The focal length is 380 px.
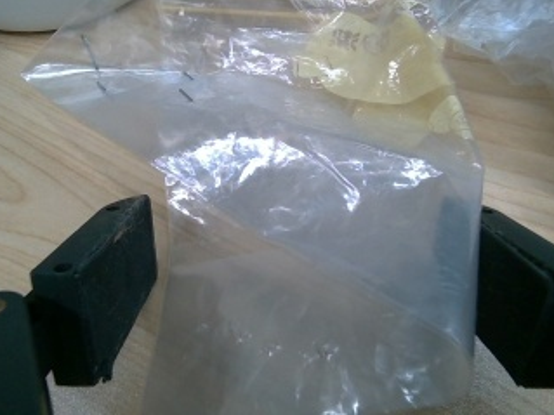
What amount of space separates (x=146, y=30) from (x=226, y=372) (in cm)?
12.2

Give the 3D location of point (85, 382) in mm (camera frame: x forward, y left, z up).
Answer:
(62, 32, -30)

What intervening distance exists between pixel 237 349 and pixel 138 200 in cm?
3.9

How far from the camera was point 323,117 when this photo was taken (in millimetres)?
114

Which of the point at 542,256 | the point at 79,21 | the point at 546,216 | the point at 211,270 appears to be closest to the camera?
the point at 542,256

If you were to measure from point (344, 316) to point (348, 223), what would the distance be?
0.075ft

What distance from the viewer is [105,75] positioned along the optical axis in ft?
0.40

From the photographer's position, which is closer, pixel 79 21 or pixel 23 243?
pixel 23 243

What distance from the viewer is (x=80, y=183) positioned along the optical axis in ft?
0.38

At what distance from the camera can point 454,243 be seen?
0.279 ft

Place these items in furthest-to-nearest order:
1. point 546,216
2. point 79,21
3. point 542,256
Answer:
point 79,21, point 546,216, point 542,256

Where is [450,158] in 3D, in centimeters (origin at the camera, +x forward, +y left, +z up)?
(10.4, -4.7, 1.3)

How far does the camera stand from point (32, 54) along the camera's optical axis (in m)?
0.14

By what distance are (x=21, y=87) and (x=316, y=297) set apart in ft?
0.42

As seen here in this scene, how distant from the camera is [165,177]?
100mm

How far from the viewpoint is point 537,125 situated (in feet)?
0.43

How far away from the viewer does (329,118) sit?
0.11 meters

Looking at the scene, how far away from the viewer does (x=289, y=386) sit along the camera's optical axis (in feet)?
0.26

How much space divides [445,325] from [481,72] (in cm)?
10.6

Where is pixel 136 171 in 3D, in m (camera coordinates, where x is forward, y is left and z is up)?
(0.108, 0.041, 0.011)

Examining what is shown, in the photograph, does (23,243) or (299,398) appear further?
(23,243)

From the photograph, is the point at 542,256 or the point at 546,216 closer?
the point at 542,256

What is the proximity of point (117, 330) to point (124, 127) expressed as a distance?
2.50 inches
